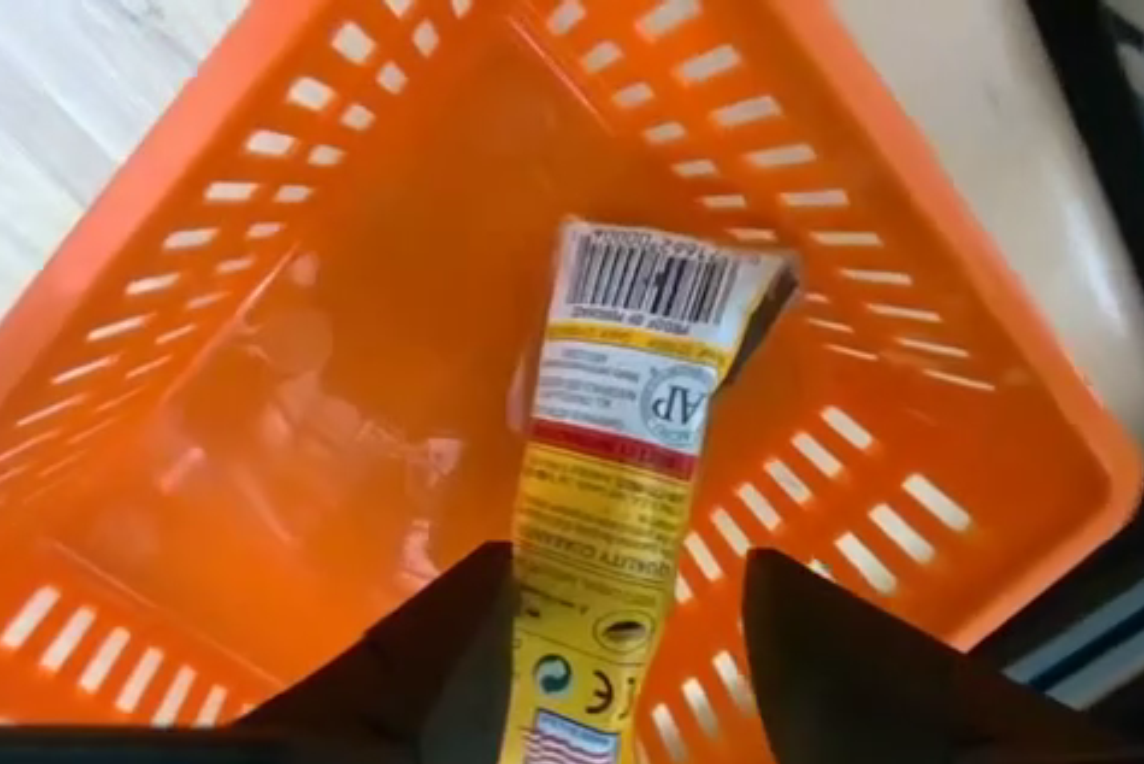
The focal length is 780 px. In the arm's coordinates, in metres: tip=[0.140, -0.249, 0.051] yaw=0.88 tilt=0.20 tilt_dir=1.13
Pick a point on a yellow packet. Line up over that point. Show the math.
Yellow packet: pixel (622, 422)
Spot straight below the gripper: (621, 587)
Offset right in the picture: about -0.002 m
Offset up in the picture: about 0.026 m
Picture right, in the arm's axes = (cos(yaw), sin(yaw)) = (cos(0.88), sin(0.88)) = (0.637, 0.771)
Picture up, in the arm's axes = (-sin(yaw), cos(yaw)) = (-0.771, 0.637)
Move = offset right * picture right + offset up * picture up = -0.002 * (0.637, 0.771) + 0.026 * (-0.771, 0.637) = (-0.021, 0.015) m
New position = tip + move = (0.140, -0.249) + (-0.021, 0.015) = (0.119, -0.234) m
Distance to move = sqrt((-0.021)^2 + 0.015^2) = 0.026 m
Lined up already (within 0.02 m)? 0.026 >= 0.02, so no
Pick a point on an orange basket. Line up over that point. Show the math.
Orange basket: pixel (256, 362)
Spot straight below the gripper: (621, 587)
Offset right in the picture: about -0.056 m
Offset up in the picture: about 0.024 m
Picture right, in the arm's axes = (cos(yaw), sin(yaw)) = (cos(0.88), sin(0.88)) = (0.637, 0.771)
Picture up, in the arm's axes = (-sin(yaw), cos(yaw)) = (-0.771, 0.637)
Move = offset right * picture right + offset up * picture up = -0.056 * (0.637, 0.771) + 0.024 * (-0.771, 0.637) = (-0.054, -0.028) m
New position = tip + move = (0.140, -0.249) + (-0.054, -0.028) = (0.086, -0.277) m
Distance to move = sqrt((-0.054)^2 + (-0.028)^2) = 0.061 m
Lined up already (within 0.02 m)? 0.061 >= 0.02, so no
